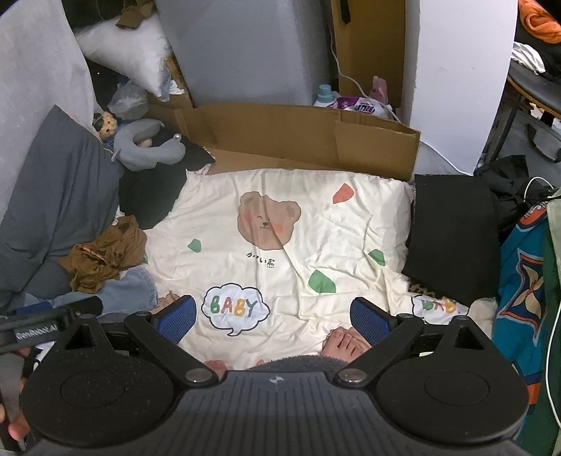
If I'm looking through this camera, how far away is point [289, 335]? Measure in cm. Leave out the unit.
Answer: 57.9
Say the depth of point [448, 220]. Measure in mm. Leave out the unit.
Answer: 553
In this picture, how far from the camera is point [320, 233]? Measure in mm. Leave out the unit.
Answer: 706
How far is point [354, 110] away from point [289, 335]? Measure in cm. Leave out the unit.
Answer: 65.3
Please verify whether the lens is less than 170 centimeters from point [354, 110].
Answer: Yes
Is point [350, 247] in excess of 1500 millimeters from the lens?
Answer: No
